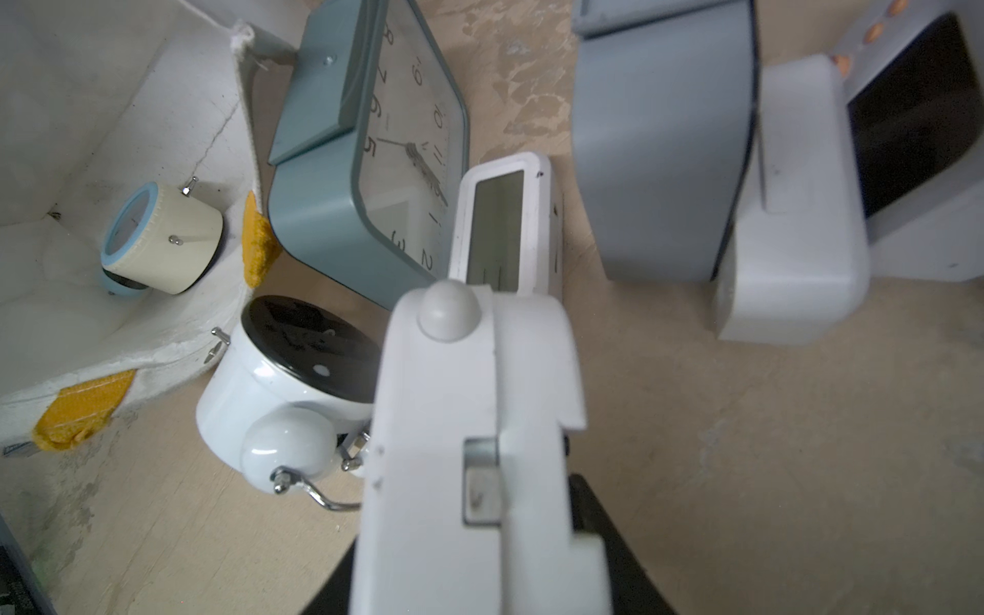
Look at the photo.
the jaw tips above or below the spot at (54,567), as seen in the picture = Above.
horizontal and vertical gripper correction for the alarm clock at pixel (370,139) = Left: 5.0 cm, up: 8.1 cm.
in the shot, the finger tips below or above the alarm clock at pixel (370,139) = Below.
